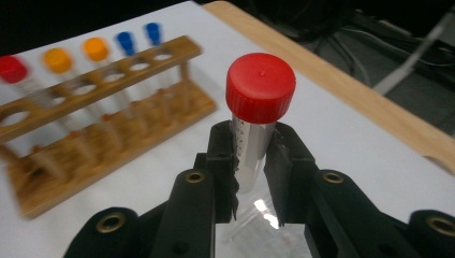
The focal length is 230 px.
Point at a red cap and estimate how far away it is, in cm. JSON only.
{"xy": [261, 77], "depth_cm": 5.6}
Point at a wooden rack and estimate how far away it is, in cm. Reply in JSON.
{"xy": [134, 137], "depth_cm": 28.0}
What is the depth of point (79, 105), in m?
0.219
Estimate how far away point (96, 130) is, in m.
0.281
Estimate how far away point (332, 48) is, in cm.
156.1
